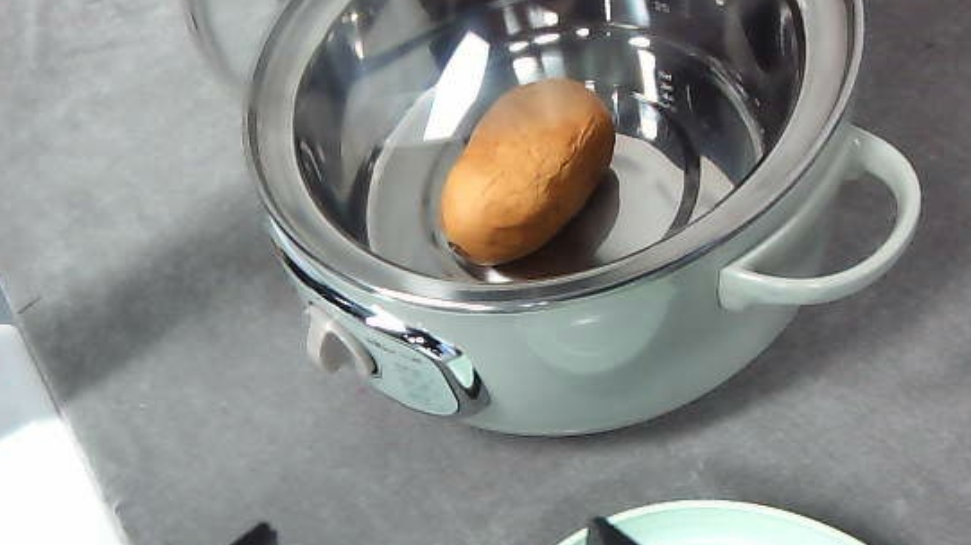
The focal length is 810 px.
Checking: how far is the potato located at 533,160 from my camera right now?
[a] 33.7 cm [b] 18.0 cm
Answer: a
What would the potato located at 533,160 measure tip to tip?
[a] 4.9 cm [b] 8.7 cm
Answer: b
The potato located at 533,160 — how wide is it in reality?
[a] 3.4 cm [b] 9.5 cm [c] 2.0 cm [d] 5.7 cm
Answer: d
